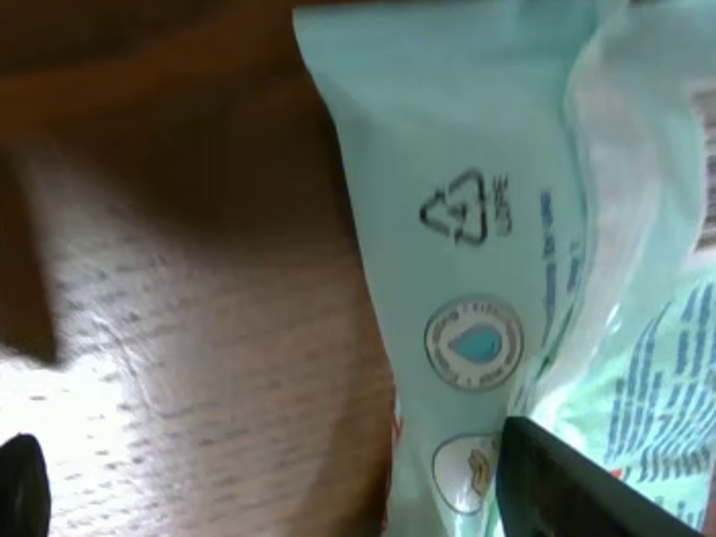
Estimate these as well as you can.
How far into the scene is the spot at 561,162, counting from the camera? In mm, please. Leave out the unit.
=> 99
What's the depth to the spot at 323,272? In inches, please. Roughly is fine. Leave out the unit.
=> 5
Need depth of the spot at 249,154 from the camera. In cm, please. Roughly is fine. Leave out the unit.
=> 10
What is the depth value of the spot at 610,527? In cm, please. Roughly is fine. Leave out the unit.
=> 7
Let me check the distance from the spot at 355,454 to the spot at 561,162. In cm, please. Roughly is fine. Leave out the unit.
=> 7
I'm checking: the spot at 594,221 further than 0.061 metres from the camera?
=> yes
